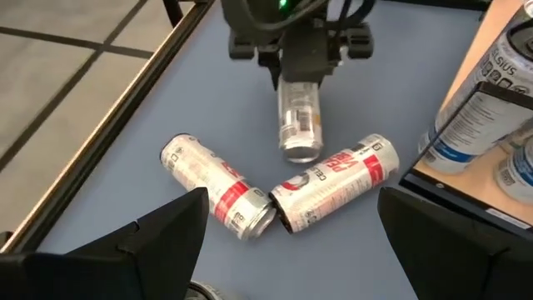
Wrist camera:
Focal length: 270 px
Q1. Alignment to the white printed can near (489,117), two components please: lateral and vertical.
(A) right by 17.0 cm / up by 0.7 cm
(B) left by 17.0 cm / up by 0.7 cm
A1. (A)

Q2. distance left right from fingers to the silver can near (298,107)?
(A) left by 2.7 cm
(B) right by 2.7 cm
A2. (B)

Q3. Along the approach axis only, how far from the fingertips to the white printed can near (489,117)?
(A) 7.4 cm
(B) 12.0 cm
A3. (B)

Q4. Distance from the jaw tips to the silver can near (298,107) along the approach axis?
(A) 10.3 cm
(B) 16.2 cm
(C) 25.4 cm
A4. (C)

